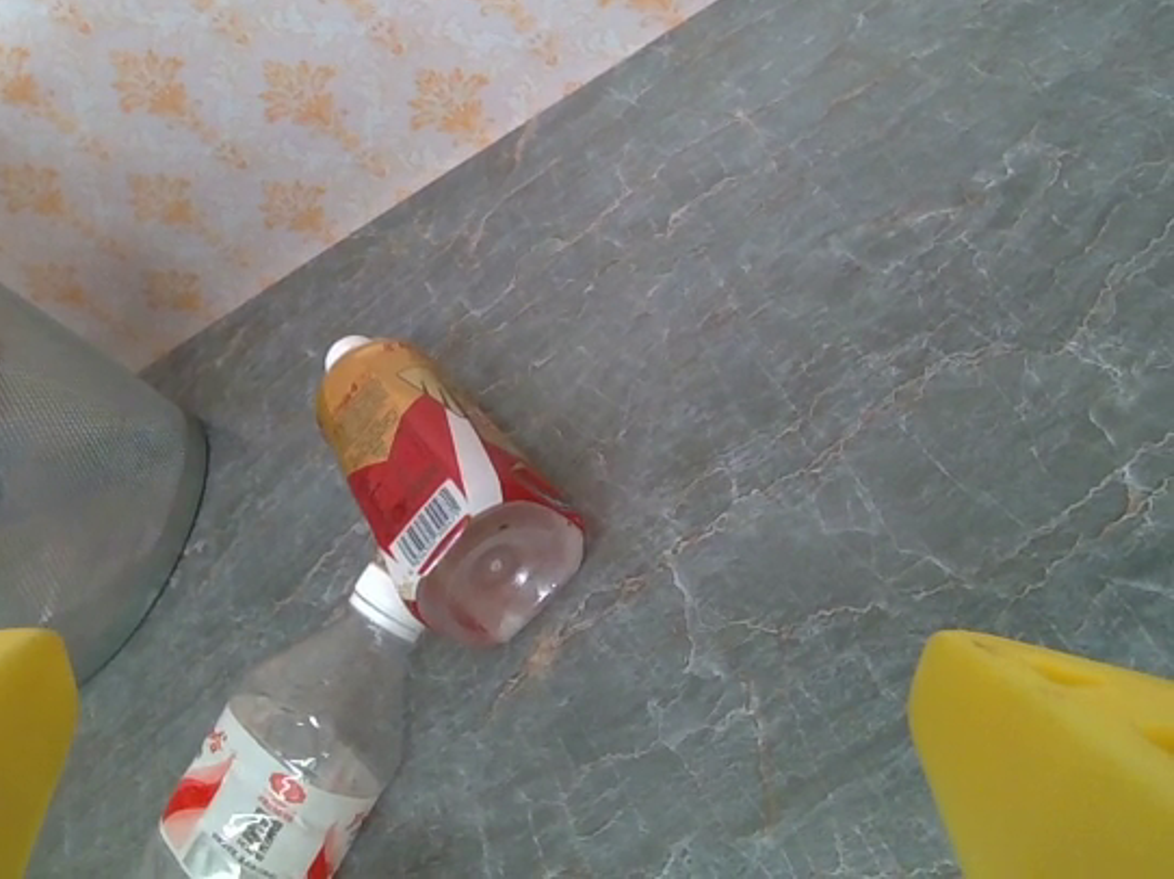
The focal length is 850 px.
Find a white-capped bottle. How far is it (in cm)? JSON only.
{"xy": [299, 754], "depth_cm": 29.5}
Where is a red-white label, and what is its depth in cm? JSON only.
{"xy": [243, 815], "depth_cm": 29.1}
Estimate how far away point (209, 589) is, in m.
0.481
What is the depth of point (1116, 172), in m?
0.278
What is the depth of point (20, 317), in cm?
48.5
